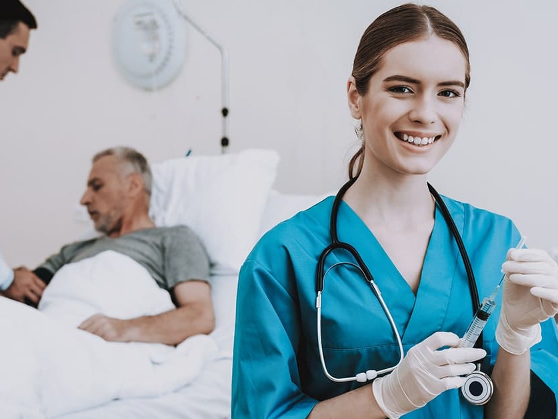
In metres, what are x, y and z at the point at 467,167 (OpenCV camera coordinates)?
(0.50, -0.11, 1.72)

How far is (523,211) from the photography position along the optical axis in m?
1.70

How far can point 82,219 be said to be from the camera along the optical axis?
2.78m

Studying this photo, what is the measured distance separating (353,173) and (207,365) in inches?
27.5

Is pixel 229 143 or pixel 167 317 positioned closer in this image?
pixel 167 317

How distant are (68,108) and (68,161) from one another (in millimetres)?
237

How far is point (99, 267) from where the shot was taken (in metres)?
1.71

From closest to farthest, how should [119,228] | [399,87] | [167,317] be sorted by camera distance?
[399,87] < [167,317] < [119,228]

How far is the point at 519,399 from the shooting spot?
860 mm

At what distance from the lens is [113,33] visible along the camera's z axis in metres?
2.59

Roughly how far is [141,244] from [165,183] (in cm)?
34

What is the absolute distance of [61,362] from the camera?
1256 mm

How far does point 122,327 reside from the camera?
1559 millimetres

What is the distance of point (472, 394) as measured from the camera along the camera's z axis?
0.84m

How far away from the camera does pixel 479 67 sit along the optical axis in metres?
1.69

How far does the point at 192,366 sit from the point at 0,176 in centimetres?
197

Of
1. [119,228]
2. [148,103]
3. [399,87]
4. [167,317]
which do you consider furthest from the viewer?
[148,103]

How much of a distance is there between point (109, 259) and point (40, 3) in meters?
1.62

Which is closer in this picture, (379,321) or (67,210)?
(379,321)

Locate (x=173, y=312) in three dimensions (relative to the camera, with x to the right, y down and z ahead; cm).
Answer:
(-28, 27, 165)

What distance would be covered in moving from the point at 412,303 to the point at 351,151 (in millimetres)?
1046

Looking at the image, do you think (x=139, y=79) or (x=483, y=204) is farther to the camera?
(x=139, y=79)

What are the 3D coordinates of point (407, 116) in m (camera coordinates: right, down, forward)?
(0.16, -0.12, 0.83)
